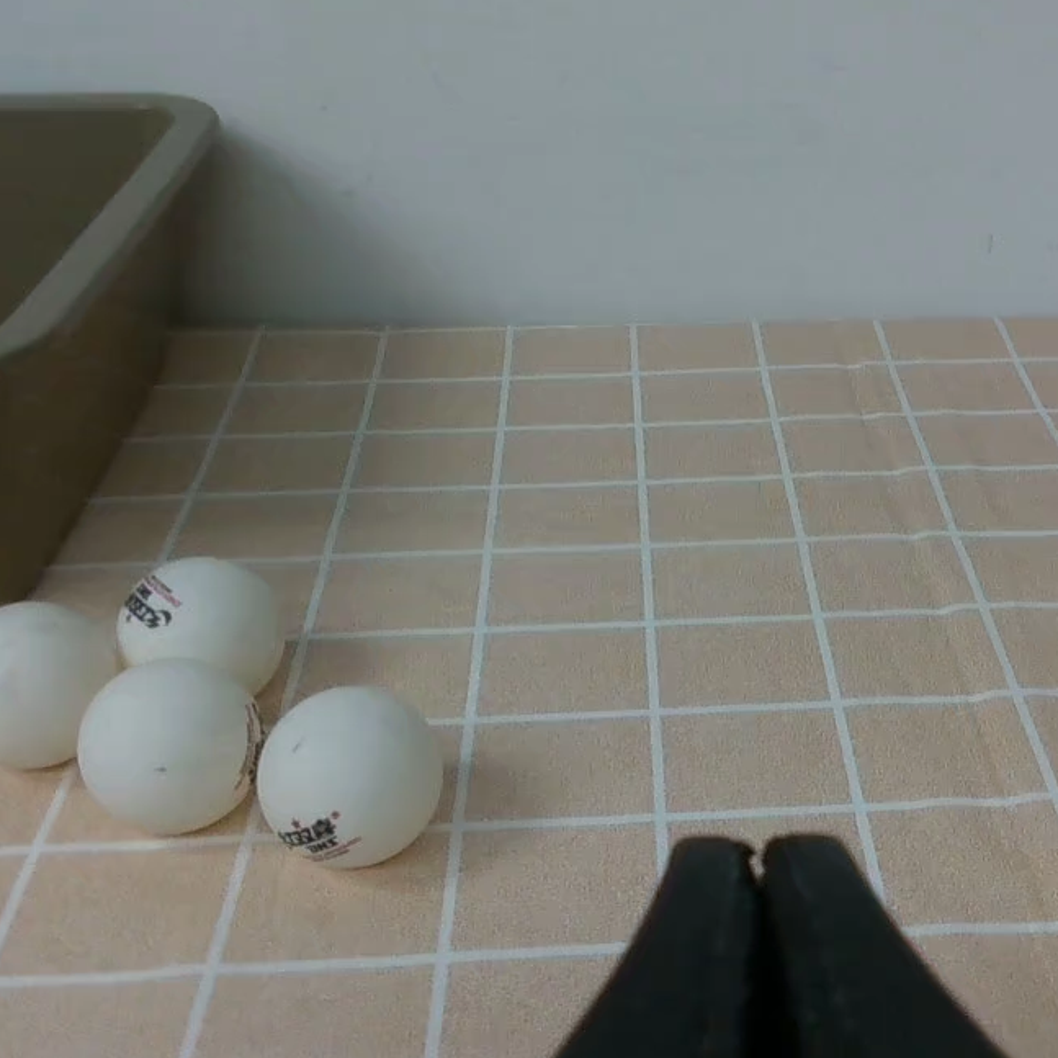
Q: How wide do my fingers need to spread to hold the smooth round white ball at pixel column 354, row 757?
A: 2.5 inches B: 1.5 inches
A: B
